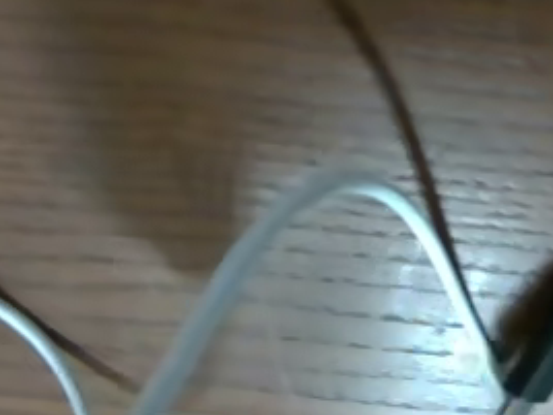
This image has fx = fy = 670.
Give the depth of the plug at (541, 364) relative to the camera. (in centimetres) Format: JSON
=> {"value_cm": 11.9}
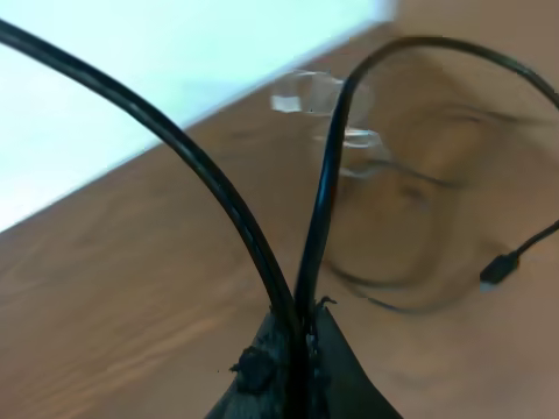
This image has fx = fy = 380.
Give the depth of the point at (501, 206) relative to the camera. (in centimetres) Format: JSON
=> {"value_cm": 54.7}
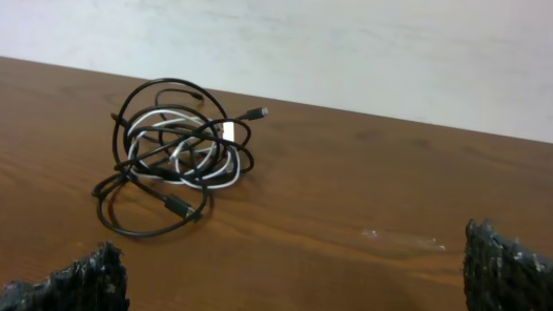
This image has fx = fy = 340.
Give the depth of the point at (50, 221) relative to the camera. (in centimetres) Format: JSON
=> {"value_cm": 34.7}
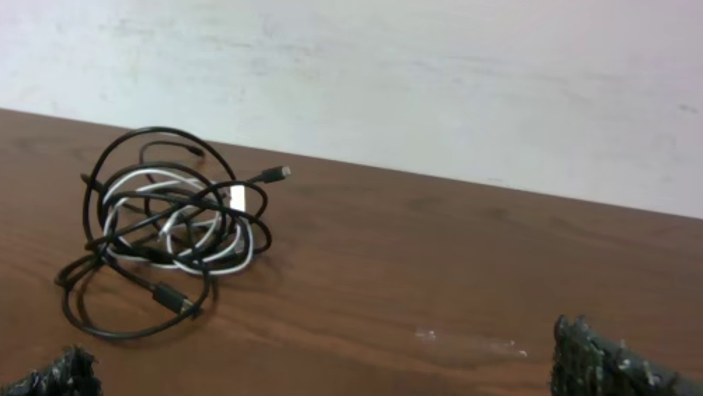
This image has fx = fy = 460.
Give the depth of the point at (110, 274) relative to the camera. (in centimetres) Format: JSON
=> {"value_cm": 37.3}
